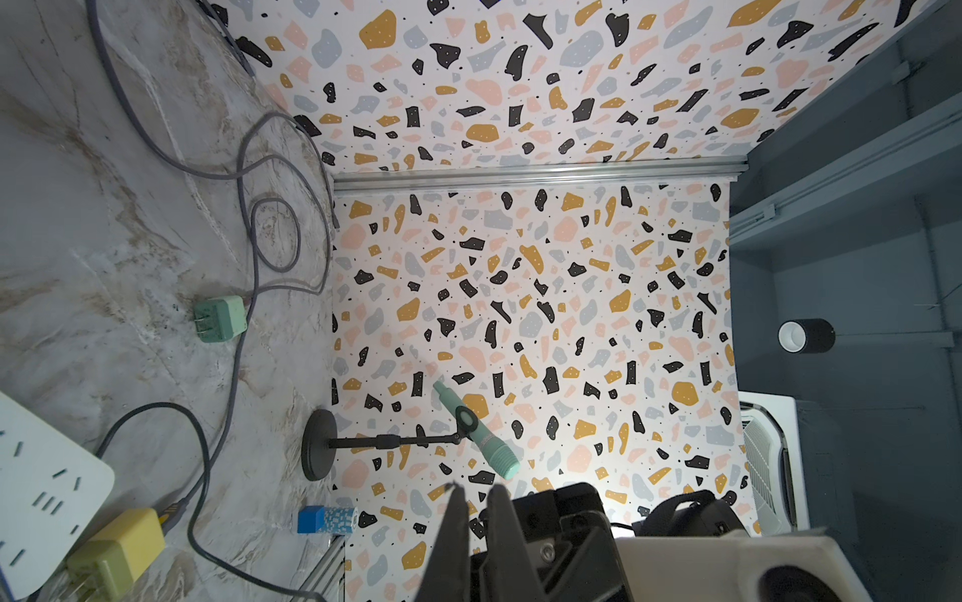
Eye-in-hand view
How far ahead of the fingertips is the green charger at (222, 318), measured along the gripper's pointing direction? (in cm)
25.3 cm

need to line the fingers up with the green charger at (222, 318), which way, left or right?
left

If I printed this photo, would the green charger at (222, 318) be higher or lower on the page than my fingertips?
higher

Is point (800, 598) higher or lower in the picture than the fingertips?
lower

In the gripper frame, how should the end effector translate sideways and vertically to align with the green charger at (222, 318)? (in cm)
26.6 cm left and 7.7 cm down

